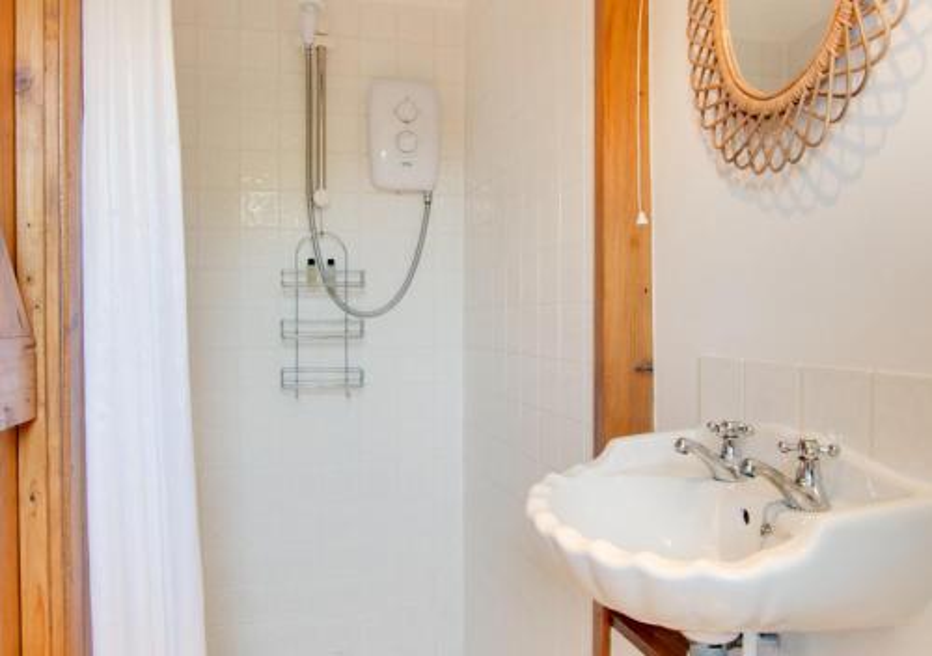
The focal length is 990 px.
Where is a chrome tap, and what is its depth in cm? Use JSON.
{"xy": [804, 478], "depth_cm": 151.6}
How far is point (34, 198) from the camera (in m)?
1.697
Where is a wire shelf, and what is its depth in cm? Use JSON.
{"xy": [323, 328], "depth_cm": 263.9}
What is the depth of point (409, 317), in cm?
270.6
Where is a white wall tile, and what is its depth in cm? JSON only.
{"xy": [837, 405], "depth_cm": 153.4}
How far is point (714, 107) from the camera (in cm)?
173.0
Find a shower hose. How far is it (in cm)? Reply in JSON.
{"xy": [321, 181], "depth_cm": 261.2}
